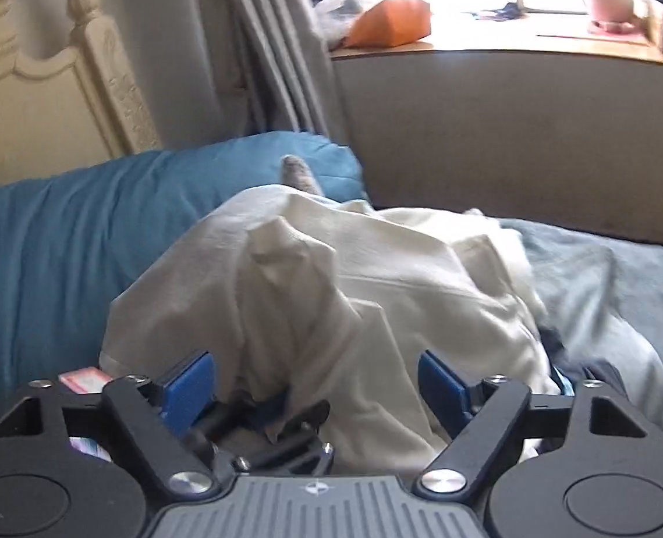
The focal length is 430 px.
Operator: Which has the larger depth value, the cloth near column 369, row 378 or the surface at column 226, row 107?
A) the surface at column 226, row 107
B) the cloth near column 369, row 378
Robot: A) the surface at column 226, row 107
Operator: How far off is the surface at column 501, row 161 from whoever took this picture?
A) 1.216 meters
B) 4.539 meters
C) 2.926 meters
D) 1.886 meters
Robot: A) 1.216 meters
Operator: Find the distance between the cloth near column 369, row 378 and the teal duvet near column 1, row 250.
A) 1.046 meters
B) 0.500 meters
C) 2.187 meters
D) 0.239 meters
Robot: B) 0.500 meters
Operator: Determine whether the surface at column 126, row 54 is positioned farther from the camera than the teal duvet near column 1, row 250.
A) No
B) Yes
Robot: B) Yes
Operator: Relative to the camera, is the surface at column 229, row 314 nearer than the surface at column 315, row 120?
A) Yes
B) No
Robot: A) Yes
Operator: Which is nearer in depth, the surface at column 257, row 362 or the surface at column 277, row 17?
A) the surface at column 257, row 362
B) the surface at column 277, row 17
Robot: A) the surface at column 257, row 362
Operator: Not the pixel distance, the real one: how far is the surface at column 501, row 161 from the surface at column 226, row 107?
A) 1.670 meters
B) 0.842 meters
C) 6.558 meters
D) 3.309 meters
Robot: B) 0.842 meters
